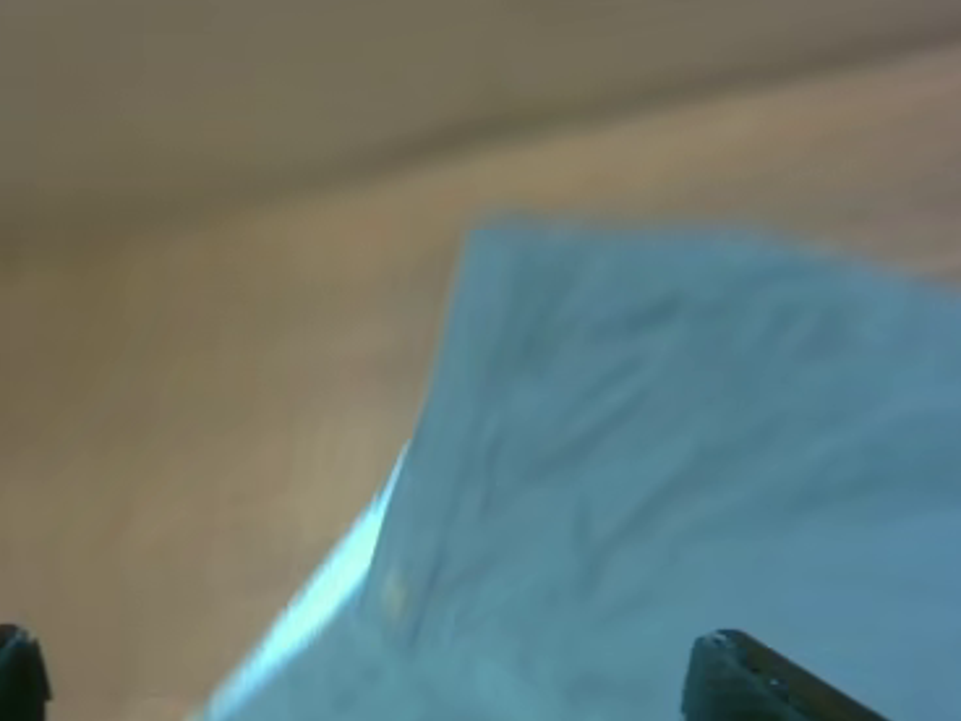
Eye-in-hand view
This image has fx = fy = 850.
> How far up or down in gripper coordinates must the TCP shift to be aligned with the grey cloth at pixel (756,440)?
down by 16.2 cm
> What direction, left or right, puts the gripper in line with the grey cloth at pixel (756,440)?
right
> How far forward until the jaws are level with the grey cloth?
33.7 cm
